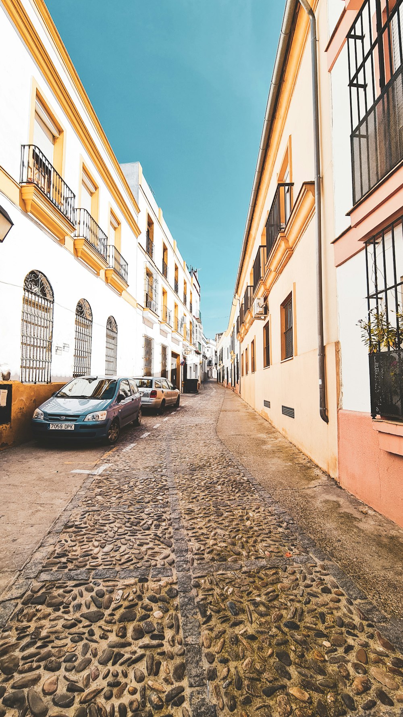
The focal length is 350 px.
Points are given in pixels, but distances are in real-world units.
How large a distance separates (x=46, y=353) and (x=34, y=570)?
21.7 ft

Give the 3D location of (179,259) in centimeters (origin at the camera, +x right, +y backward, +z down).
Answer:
(-174, -2780, -786)

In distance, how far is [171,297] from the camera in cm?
2473

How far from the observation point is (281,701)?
1.54 meters

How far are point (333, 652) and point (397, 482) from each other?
1.76 m

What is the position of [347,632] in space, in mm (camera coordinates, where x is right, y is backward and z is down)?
(800, -1924, 1498)

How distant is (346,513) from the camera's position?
351cm

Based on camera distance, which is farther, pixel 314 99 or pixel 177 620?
pixel 314 99

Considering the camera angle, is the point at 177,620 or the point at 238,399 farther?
the point at 238,399

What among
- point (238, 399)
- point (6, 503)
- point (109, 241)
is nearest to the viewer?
point (6, 503)

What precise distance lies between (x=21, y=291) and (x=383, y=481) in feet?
23.3

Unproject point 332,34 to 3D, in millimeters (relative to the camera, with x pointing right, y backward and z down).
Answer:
(1751, -4703, -4331)

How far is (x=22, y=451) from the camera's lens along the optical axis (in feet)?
20.5

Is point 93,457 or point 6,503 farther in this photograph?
point 93,457

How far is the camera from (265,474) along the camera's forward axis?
4.97m

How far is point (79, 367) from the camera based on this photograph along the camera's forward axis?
10.5 meters

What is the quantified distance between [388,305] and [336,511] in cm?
213

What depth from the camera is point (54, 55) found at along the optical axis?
8.46 meters

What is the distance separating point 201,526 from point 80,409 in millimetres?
4299

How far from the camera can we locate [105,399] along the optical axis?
754cm

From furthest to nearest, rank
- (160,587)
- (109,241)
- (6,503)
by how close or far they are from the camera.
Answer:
(109,241)
(6,503)
(160,587)

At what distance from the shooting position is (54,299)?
866 cm

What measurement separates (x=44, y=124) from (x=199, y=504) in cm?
974
